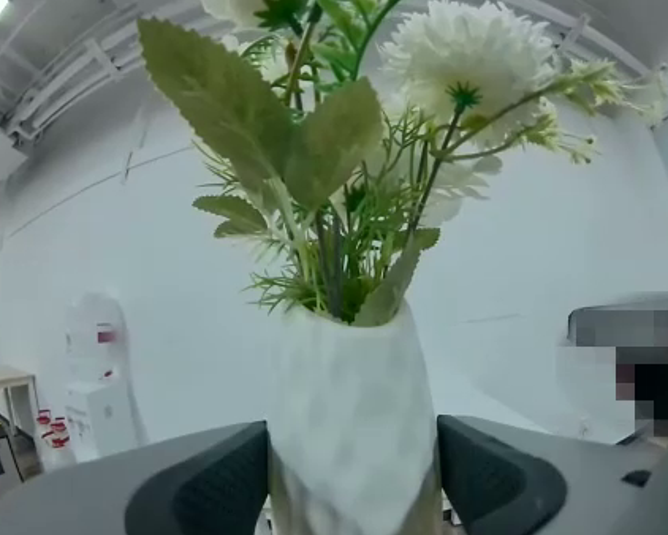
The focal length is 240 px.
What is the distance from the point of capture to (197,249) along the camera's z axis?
1.349 meters

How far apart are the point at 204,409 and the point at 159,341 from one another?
1.631 feet

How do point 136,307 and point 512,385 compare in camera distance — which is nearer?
point 512,385

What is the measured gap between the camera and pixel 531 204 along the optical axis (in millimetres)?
1222

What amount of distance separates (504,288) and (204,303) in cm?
167.9

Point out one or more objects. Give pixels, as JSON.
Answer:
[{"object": "vase", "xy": [355, 477]}]

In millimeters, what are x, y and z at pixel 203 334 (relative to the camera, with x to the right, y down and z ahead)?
(-736, 359, 1228)

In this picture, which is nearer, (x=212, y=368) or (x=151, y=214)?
(x=212, y=368)

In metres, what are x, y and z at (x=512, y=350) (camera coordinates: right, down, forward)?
(0.975, 0.439, 1.051)

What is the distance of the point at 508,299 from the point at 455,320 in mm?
357

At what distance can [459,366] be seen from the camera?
1.062 meters

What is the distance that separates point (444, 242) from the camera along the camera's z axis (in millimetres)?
1220

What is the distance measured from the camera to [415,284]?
3.887 ft

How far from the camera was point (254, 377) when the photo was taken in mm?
1147

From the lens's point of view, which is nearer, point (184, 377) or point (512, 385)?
point (512, 385)

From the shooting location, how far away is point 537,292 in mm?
1107

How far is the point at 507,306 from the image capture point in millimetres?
1110

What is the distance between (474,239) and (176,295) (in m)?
1.746
